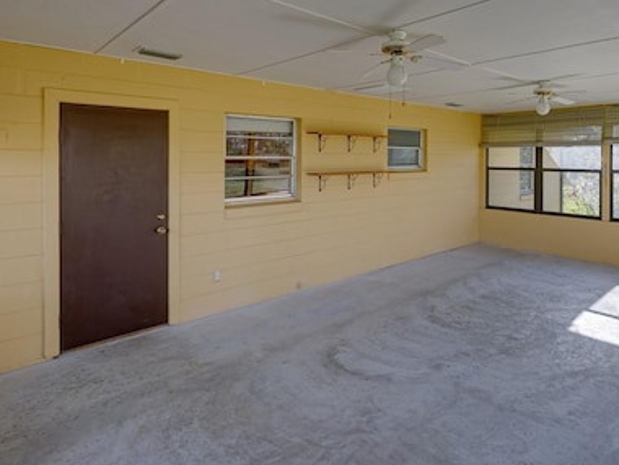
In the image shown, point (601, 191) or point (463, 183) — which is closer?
point (601, 191)

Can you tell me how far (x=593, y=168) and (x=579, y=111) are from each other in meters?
0.89

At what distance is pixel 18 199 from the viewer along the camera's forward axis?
3.54 m

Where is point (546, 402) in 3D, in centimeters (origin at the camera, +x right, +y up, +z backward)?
(153, -107, -272)

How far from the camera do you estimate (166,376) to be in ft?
11.3

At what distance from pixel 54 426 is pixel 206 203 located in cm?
208

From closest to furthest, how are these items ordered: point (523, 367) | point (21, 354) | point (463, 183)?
point (523, 367) → point (21, 354) → point (463, 183)

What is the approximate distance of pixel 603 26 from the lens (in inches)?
88.2

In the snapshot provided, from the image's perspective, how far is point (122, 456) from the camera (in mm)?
2626

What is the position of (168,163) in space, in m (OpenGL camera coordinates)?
(-1.24, 0.66, -4.15)

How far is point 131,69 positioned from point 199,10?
5.60 feet

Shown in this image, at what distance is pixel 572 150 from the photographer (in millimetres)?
6020

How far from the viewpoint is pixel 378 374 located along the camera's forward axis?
3.23m

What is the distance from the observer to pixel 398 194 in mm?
6104

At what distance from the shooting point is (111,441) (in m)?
2.76

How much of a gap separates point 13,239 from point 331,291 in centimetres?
296

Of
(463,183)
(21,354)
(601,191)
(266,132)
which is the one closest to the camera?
(21,354)

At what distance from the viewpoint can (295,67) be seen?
3.81 meters

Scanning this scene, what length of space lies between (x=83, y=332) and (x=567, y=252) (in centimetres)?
617

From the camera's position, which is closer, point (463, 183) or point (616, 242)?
point (616, 242)

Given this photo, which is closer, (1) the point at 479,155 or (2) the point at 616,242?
(2) the point at 616,242

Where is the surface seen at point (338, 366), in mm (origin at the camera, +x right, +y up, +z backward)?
(251, -959, -3386)

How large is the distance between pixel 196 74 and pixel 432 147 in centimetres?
377
